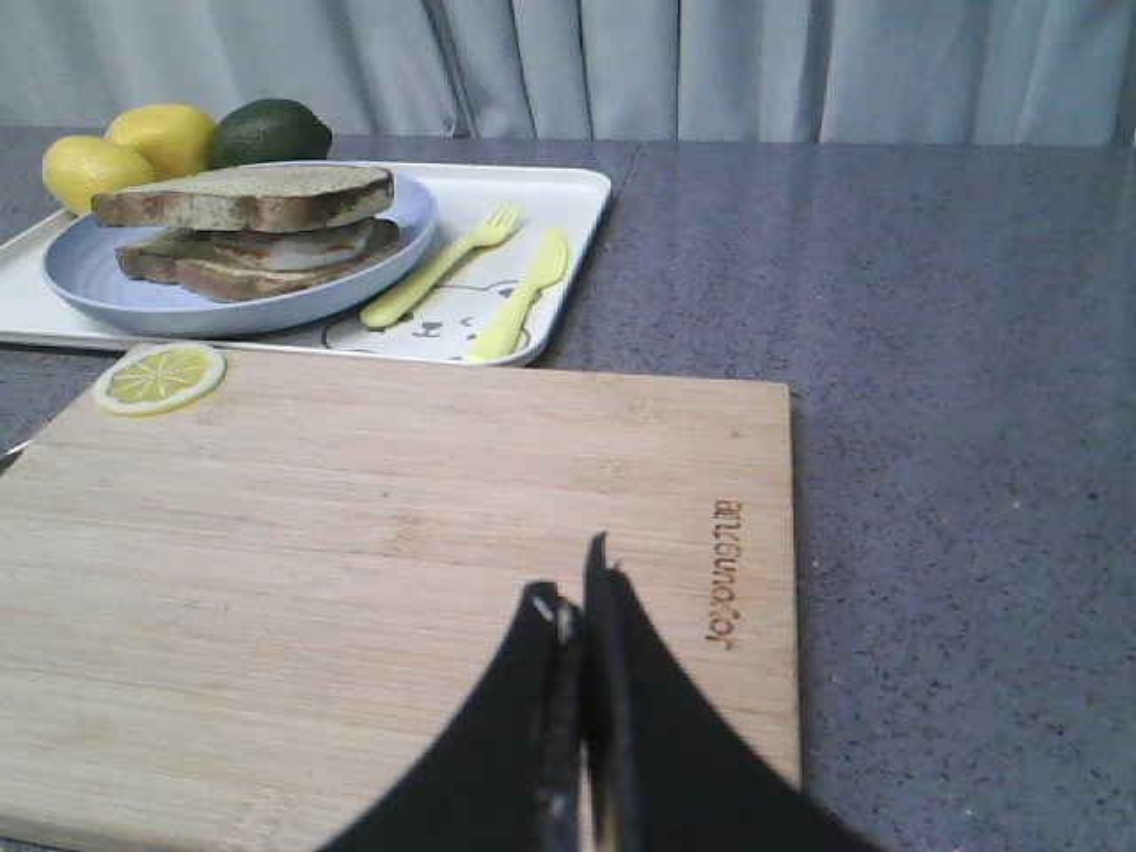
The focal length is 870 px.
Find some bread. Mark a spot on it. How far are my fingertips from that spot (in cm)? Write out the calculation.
Where the fingertips would meet: pixel (584, 645), depth: about 11.7 cm
Bread: pixel (274, 196), depth: about 45.1 cm
Ahead = object depth - fingertip depth = 45.1 - 11.7 = 33.4 cm
Right of the fingertips: about -15.1 cm
Down from the fingertips: about -13.9 cm
Distance = sqrt(ahead^2 + right^2 + down^2) = sqrt(33.4^2 + (-15.1)^2 + (-13.9)^2) = 39.2 cm
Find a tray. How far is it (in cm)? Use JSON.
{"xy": [558, 196], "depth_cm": 61.6}
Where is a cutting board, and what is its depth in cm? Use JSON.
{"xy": [261, 581], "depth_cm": 31.1}
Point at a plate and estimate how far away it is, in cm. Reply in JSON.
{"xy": [80, 267], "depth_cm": 51.3}
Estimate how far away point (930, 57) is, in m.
0.64
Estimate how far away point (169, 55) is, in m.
0.77
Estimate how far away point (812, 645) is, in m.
0.30
